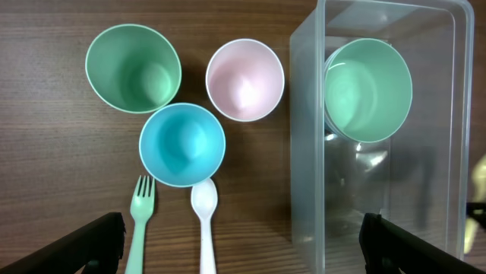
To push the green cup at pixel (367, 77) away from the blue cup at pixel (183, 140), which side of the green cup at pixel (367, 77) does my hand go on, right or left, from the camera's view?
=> left
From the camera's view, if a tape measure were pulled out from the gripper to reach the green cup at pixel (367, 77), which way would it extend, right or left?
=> right
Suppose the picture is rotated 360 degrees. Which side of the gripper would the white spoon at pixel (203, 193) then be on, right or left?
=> left
